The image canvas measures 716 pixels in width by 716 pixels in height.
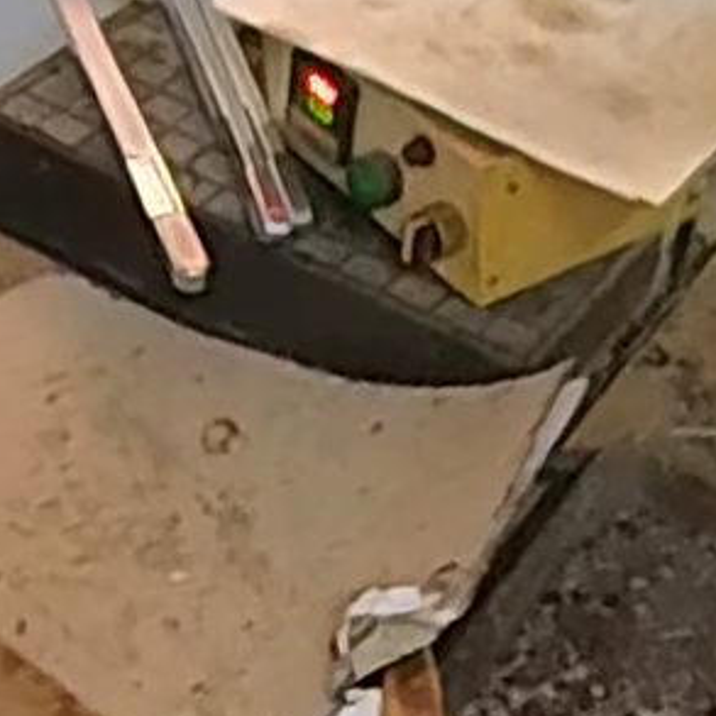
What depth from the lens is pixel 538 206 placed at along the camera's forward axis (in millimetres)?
837

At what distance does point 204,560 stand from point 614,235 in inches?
11.04

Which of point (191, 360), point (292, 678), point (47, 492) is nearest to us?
point (292, 678)

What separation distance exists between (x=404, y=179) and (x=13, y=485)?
0.248m

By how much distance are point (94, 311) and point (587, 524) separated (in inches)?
11.86

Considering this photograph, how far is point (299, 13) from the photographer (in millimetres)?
877

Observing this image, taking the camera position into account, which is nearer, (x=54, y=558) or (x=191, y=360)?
(x=54, y=558)

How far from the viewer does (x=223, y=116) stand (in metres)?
0.969

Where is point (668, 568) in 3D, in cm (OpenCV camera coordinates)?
(14.6, 9.9, 80.7)

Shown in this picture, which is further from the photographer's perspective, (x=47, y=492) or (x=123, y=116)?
(x=123, y=116)

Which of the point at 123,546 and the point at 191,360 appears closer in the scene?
the point at 123,546

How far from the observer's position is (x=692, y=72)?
2.814 ft

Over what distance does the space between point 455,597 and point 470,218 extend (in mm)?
214

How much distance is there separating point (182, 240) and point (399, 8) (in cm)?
16.5

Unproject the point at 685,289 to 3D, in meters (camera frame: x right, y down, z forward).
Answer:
(0.183, -0.038, 0.975)

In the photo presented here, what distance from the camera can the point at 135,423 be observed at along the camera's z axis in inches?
34.32

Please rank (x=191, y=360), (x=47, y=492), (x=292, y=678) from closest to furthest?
(x=292, y=678) < (x=47, y=492) < (x=191, y=360)

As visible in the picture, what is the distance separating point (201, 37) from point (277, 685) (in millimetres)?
436

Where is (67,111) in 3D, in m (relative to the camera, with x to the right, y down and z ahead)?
(-0.164, -0.139, 0.969)

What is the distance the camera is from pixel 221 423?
87.7cm

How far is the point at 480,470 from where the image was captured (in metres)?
0.777

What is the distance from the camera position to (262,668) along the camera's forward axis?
75.3 cm

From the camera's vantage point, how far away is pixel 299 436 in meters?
0.866
